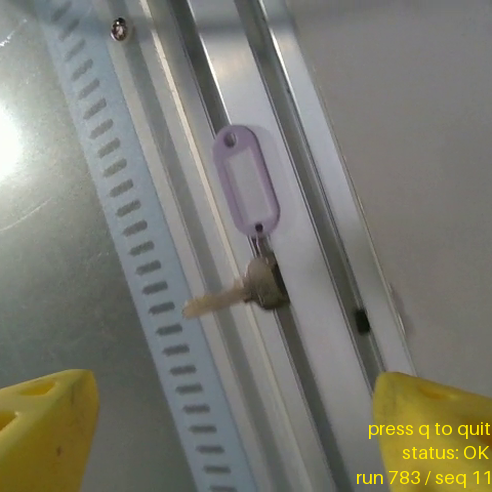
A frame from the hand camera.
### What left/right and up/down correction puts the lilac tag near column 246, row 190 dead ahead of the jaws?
Go 0.2 in right and 0.7 in up.

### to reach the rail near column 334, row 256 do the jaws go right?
Yes

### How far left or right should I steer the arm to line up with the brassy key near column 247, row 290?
It comes to 0.2 in right.

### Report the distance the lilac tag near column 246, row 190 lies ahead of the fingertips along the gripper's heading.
3.7 in.

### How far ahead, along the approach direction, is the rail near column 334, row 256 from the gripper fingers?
That'd be 2.7 in.

